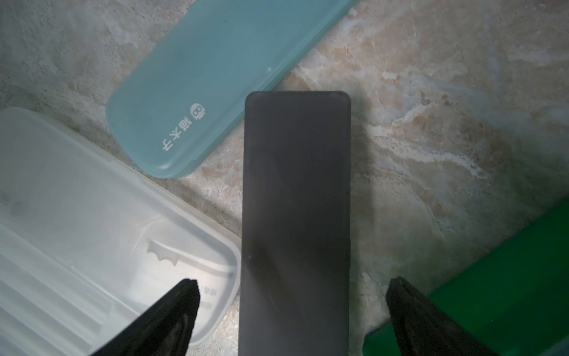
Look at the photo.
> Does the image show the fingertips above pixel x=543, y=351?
yes
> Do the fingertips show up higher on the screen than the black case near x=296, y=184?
no
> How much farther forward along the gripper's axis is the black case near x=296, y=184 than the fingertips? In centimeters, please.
4.3
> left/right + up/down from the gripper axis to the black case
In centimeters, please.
right: 0.4 and up: 3.0
